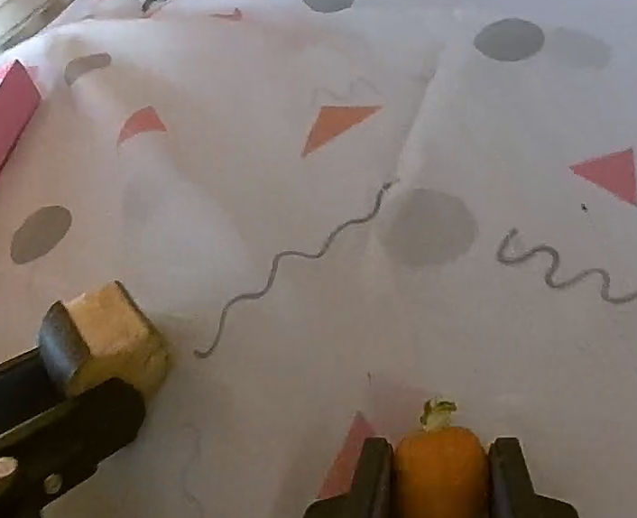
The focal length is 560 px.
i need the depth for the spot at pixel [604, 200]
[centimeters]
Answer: Around 15.8cm.
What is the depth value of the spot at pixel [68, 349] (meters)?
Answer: Approximately 0.131m.
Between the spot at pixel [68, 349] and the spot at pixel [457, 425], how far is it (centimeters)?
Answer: 10.0cm
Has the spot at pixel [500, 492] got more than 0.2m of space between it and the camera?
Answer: no
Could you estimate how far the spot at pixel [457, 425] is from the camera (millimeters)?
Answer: 126mm from the camera.
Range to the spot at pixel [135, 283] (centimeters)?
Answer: 17.9cm.
